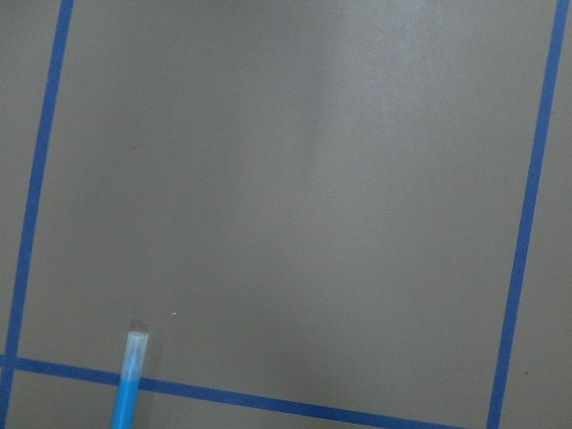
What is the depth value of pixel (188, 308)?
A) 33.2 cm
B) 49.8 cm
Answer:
A)
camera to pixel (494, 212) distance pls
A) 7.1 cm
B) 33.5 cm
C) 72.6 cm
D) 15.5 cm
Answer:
B)
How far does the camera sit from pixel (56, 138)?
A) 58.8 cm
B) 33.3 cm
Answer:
B)
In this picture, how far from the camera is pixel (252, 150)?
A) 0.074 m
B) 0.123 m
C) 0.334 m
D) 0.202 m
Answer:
C)
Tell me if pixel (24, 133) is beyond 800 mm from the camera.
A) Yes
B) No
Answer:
B)
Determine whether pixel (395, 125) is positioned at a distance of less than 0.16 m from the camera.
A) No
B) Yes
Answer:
A)
